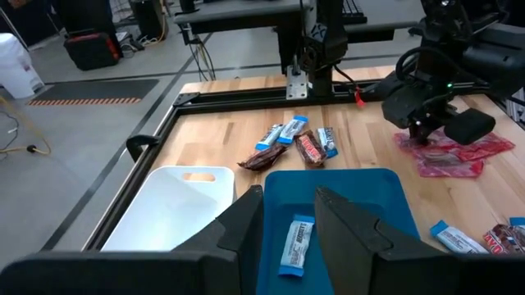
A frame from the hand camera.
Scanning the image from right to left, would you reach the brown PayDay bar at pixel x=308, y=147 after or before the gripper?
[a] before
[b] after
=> [a] before
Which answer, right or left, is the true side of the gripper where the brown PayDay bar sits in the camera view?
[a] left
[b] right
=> [b] right
